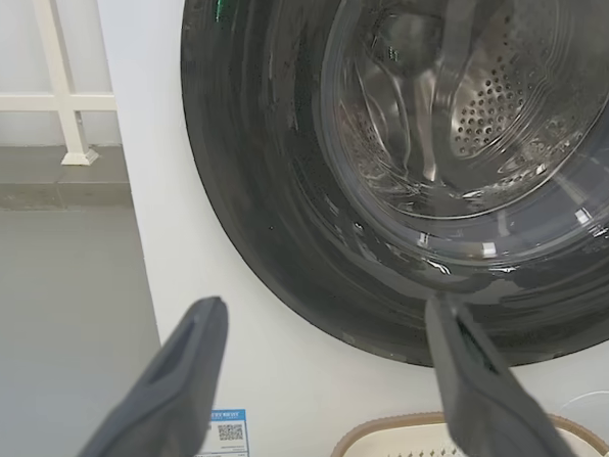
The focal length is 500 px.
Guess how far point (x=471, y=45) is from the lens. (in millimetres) The camera is 377 millimetres from point (x=471, y=45).
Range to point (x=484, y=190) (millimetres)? The camera is 444 millimetres from point (x=484, y=190).
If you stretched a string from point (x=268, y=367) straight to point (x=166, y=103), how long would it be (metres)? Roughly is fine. 0.26 metres
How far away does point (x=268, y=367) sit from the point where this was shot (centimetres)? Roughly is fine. Around 48 centimetres.
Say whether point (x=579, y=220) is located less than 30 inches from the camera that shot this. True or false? True
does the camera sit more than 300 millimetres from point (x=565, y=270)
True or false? True
